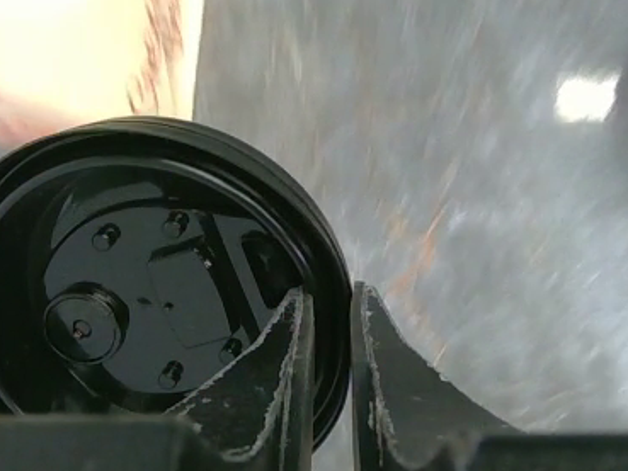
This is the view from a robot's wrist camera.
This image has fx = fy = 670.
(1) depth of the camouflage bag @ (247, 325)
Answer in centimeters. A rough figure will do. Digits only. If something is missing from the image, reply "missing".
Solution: missing
(2) From where this photo was taken, how far away is the single black lid @ (130, 271) (centimeters)? A rough figure will do. Digits only. If something is missing from the image, reply "missing".
Solution: 15
(3) Is the surface at (184, 242) nearer the camera than the surface at (387, 303) is?
Solution: yes
